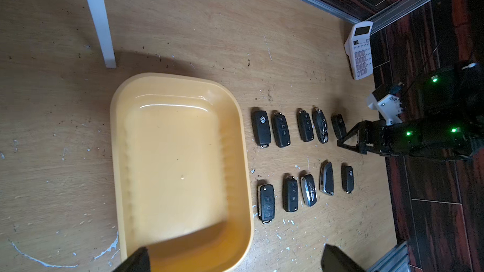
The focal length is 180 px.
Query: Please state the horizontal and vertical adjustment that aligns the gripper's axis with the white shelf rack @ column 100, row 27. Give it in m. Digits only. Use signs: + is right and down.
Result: (-0.132, -0.112)
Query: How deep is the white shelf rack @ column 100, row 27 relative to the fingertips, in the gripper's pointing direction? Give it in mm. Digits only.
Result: 149
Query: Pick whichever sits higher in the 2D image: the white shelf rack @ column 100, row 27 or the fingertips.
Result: the white shelf rack @ column 100, row 27
